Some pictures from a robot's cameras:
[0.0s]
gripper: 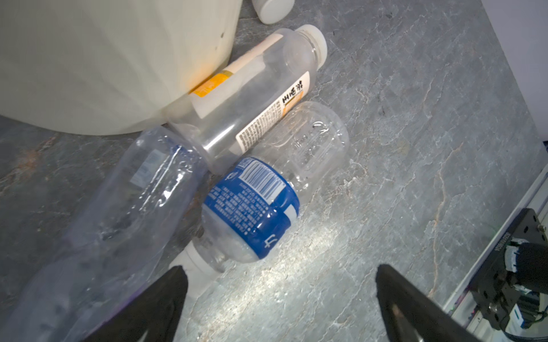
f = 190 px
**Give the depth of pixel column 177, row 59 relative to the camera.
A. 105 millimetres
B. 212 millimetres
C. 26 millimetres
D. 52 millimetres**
A

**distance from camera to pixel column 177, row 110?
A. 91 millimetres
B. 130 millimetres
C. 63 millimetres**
B

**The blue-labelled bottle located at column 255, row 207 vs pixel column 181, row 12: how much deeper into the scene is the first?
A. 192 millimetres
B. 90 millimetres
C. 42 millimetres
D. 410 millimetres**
C

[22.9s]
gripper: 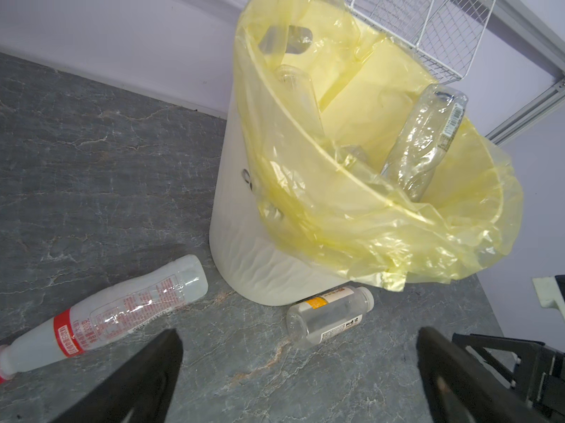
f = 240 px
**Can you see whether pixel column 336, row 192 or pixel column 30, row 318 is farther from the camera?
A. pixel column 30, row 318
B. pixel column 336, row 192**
A

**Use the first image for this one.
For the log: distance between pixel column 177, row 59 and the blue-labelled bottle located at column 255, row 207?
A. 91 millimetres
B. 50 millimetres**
A

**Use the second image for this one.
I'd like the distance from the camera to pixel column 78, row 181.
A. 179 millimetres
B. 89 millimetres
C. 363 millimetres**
C

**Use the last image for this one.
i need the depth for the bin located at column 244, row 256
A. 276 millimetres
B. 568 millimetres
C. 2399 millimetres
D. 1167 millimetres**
A

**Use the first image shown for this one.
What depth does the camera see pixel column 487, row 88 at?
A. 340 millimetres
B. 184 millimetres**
A

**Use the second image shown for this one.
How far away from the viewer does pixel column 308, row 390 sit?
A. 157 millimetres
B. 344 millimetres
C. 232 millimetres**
B

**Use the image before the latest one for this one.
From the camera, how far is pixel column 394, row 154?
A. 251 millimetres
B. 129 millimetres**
A

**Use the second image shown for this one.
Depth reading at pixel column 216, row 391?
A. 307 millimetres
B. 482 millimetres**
A

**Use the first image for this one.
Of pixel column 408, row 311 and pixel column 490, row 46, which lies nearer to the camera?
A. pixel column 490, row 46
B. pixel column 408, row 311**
B

